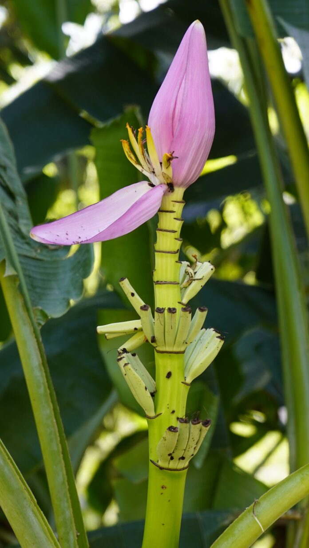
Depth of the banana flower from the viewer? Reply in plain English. Approximately 625 millimetres.
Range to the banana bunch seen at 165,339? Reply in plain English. Around 622 millimetres.
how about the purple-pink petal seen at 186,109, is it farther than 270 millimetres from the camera yes
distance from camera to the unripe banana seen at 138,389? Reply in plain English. The unripe banana seen at 138,389 sits about 620 millimetres away.
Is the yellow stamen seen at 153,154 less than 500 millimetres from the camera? no
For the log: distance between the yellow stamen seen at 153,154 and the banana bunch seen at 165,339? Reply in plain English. I get 143 millimetres.
